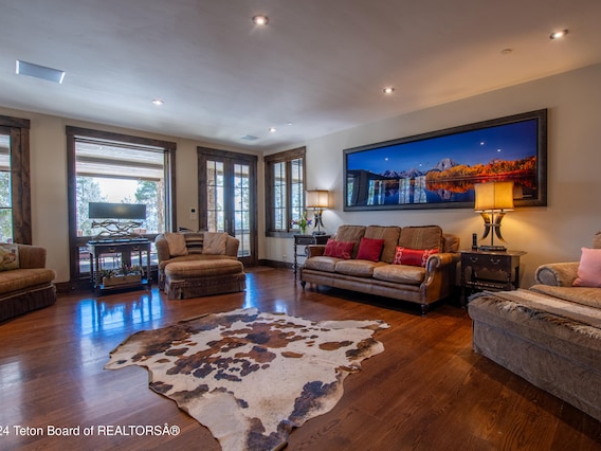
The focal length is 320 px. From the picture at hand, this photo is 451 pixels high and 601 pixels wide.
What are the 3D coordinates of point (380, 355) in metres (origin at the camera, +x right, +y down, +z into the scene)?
(0.65, 1.05, 2.54)

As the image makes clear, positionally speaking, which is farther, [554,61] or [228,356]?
[554,61]

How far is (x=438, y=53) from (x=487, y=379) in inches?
112

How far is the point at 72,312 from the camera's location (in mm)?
3901

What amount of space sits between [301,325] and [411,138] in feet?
10.4

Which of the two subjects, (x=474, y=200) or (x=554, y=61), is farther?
(x=474, y=200)

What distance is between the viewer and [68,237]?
5060 millimetres

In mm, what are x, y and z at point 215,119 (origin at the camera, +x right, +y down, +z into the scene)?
(-1334, -1680, 5049)

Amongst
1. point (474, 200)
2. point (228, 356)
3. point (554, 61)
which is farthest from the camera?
point (474, 200)

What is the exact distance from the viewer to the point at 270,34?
106 inches

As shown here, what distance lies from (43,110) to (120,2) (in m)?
3.42

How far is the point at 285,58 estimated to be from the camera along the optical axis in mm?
3121

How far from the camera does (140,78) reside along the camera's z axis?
11.7 feet

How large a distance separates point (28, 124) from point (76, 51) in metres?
2.55

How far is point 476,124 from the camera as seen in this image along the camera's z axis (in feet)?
13.1

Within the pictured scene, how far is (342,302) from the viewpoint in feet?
13.7

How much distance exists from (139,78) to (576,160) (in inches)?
190

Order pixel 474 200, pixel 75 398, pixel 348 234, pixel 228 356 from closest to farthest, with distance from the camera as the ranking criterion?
pixel 75 398 → pixel 228 356 → pixel 474 200 → pixel 348 234

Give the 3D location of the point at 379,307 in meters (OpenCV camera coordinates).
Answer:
(0.99, 1.02, 3.91)

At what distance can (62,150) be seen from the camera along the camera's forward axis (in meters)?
5.02

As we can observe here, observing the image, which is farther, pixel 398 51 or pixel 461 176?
pixel 461 176

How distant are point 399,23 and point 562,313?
2.48 meters

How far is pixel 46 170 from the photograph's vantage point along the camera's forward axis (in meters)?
4.88
